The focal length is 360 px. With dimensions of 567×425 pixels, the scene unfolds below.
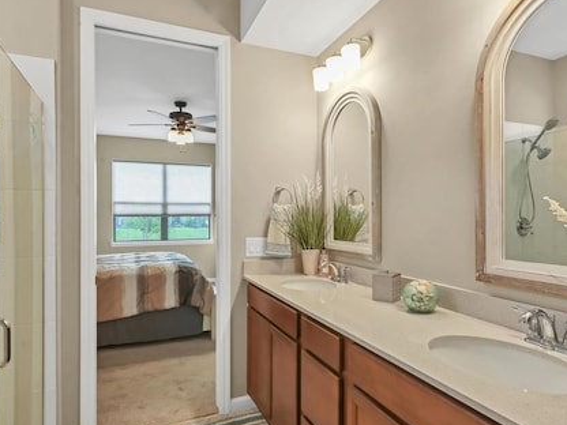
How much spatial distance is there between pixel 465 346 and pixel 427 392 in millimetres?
397

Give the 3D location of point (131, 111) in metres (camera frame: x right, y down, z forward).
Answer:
(-1.95, -1.29, 4.67)

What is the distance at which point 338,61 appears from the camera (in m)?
2.23

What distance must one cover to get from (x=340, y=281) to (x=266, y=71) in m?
1.48

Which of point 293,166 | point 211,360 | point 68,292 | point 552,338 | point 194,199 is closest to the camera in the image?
point 552,338

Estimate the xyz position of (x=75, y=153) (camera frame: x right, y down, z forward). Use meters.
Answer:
(-1.14, -0.32, 1.99)

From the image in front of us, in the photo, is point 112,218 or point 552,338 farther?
point 112,218

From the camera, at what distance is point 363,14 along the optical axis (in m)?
2.16

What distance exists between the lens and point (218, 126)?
2.38 m

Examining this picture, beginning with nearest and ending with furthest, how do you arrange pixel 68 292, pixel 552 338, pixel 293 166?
pixel 552 338, pixel 68 292, pixel 293 166

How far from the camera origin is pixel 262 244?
2439 millimetres

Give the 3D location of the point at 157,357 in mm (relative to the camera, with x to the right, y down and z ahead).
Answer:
(-1129, 1300, 3154)

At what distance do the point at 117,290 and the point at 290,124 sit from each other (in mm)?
2193

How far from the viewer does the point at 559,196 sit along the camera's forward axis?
1214 millimetres

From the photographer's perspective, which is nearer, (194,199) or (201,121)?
(201,121)

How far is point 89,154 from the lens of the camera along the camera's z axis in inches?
79.3

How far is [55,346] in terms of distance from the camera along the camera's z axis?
1.80m

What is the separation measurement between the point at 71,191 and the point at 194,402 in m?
1.57

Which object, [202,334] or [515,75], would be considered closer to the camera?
[515,75]

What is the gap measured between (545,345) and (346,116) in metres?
1.62

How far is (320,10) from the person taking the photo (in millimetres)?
2109

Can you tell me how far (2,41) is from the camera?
1799mm

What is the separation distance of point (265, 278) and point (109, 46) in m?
2.32
